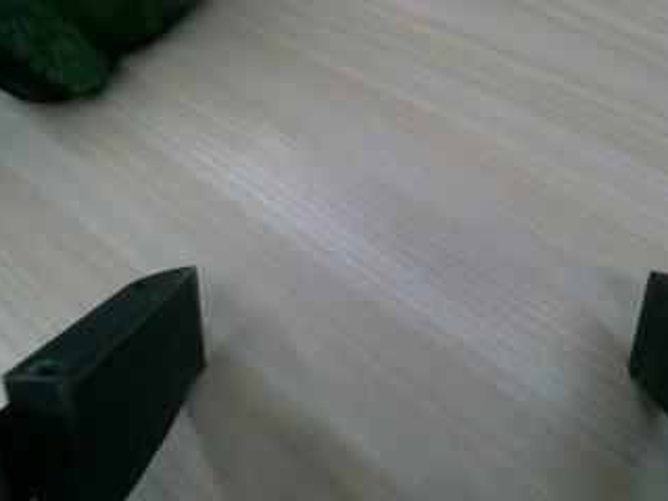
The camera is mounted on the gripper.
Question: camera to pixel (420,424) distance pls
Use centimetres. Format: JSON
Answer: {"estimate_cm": 9.3}

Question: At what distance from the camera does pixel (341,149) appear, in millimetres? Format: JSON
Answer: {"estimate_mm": 127}

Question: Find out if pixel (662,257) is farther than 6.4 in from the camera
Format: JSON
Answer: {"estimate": false}

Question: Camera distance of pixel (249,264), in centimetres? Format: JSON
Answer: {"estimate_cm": 11.3}

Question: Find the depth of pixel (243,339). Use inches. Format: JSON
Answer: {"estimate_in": 4.1}

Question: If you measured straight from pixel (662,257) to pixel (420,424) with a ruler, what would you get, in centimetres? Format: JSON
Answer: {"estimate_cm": 7.3}

